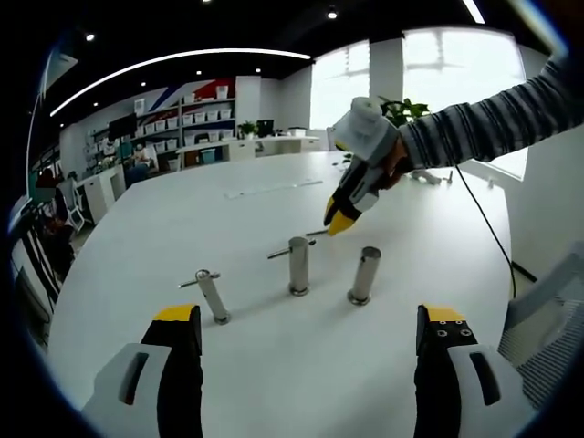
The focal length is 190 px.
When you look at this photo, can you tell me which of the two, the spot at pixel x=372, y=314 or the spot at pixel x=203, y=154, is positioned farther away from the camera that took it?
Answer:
spot at pixel x=203, y=154
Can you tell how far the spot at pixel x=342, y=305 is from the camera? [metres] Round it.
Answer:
0.19
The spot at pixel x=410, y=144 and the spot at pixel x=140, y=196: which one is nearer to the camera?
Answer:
spot at pixel x=410, y=144
